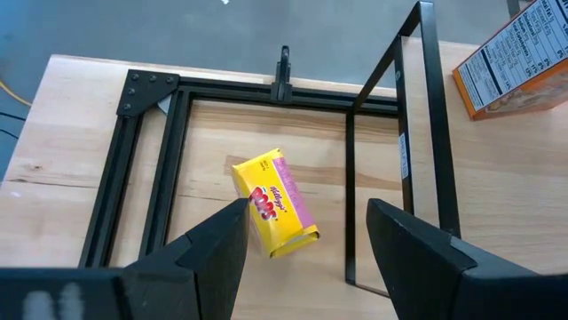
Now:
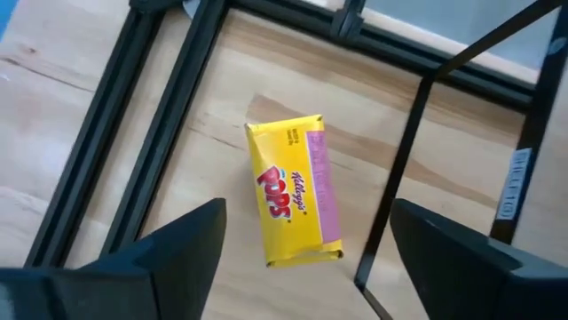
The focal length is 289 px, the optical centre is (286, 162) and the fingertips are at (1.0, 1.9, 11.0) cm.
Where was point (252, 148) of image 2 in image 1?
[238, 181]
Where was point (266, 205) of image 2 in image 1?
[258, 214]
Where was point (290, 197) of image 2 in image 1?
[273, 203]
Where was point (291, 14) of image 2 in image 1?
[240, 94]
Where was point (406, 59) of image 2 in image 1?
[330, 104]
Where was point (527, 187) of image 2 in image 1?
[409, 155]
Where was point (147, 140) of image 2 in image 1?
[149, 211]
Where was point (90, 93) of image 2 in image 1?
[94, 189]
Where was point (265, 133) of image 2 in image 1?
[245, 168]
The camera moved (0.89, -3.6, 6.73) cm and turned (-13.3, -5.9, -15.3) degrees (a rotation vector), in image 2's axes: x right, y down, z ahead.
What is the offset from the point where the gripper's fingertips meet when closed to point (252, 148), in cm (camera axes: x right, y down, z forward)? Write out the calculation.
In image 1: (238, 181)
Lens distortion: small
Without the rotation = (238, 181) rotated by (13.3, 5.9, 15.3) degrees = (273, 105)
Shift in y = 105 − 148 = -43 px
Pixels from centre = 105 − 162 = -57 px
Depth = (focal length × move down − pixels from centre × move ahead) ÷ shift = (289 × (-3.6) − (-57) × 6.73) ÷ (-43) = (-1040.4 − (-383.61)) ÷ (-43) = -656.79 ÷ (-43) = 15.3 cm
Right of the camera = (x − centre x) × depth ÷ focal length = (252 − 286) × 15.3 ÷ 289 = -1.8 cm
Down from the camera = (y − centre y) × depth ÷ focal length = (148 − 162) × 15.3 ÷ 289 = -0.7 cm
From the fingertips = (right, down, depth) − fingertips = (-1.8, -0.7, 15.3) − (1.0, 1.9, 11.0) = (-2.8, -2.6, 4.3) cm
Is that point where the fingertips would close? no
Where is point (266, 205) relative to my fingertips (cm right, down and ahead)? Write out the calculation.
In image 1: (258, 214)
Lens distortion: small
Without the rotation = (258, 214) rotated by (13.3, 5.9, 15.3) degrees = (284, 142)
Shift in y = 142 − 205 = -63 px
Pixels from centre = 142 − 162 = -20 px
Depth = (focal length × move down − pixels from centre × move ahead) ÷ shift = (289 × (-3.6) − (-20) × 6.73) ÷ (-63) = (-1040.4 − (-134.6)) ÷ (-63) = -905.8 ÷ (-63) = 14.4 cm
Right of the camera = (x − centre x) × depth ÷ focal length = (266 − 286) × 14.4 ÷ 289 = -1.0 cm
Down from the camera = (y − centre y) × depth ÷ focal length = (205 − 162) × 14.4 ÷ 289 = 2.1 cm
From the fingertips = (right, down, depth) − fingertips = (-1.0, 2.1, 14.4) − (1.0, 1.9, 11.0) = (-2.0, 0.2, 3.4) cm
Is that point where the fingertips would close? no
